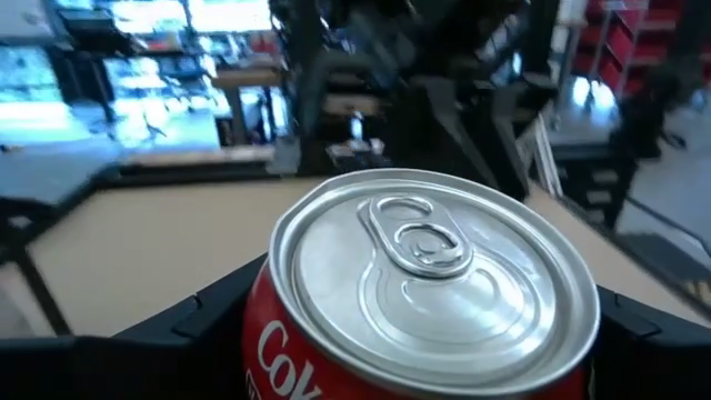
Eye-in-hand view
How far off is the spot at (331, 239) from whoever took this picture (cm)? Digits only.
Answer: 7.4
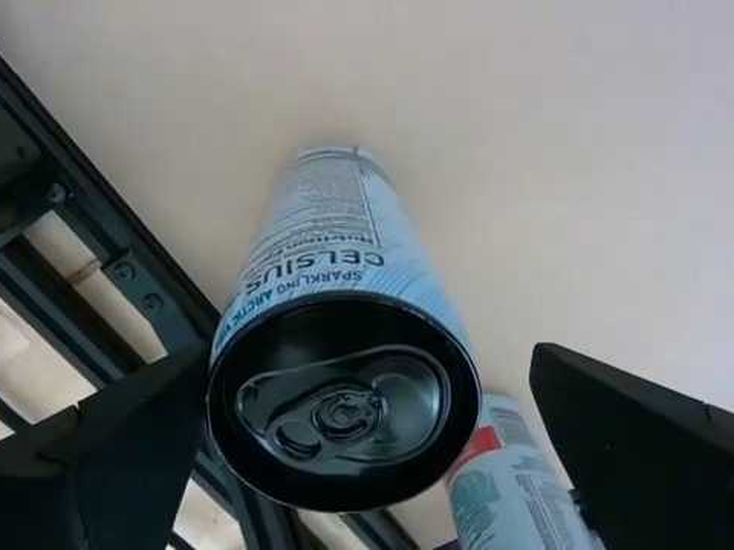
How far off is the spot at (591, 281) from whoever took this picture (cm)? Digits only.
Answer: 29.0
